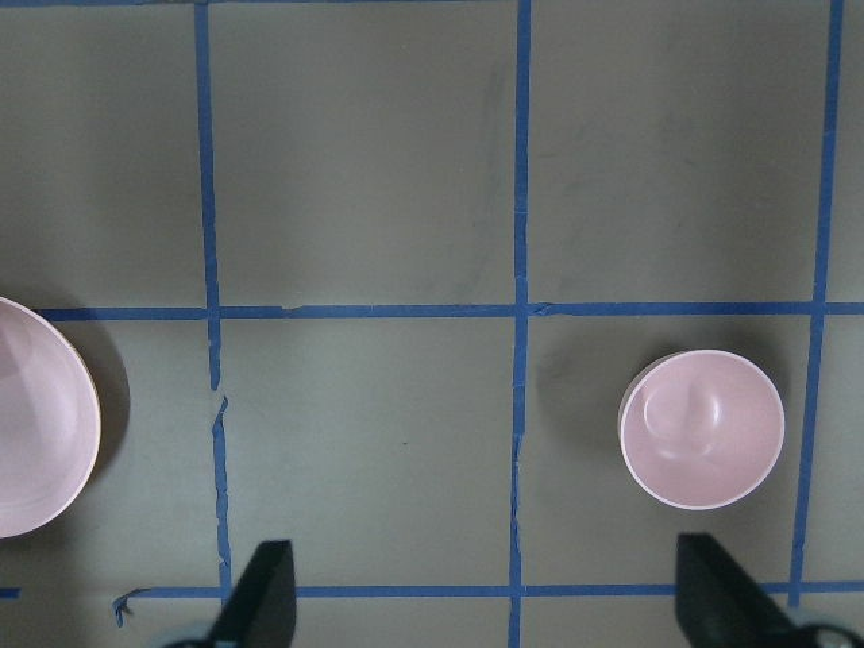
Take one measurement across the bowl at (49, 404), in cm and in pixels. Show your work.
Real size ≈ 15.4 cm
Edges: (49, 324), (49, 520)
Size in the image = 520 − 324 = 196 px
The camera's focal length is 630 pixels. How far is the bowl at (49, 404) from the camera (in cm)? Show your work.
Distance = focal length × real size / size in the image = 630 × 15.4 / 196 = 49.5 cm
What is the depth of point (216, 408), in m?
0.505
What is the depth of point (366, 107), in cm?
47.8
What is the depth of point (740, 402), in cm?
48.3
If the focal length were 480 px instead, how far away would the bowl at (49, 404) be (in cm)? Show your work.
Distance = focal length × real size / size in the image = 480 × 15.4 / 196 = 37.7 cm
